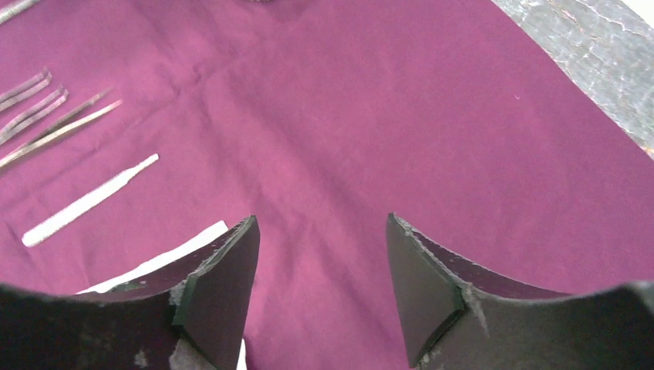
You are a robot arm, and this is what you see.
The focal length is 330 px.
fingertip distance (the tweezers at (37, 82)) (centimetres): 32.4
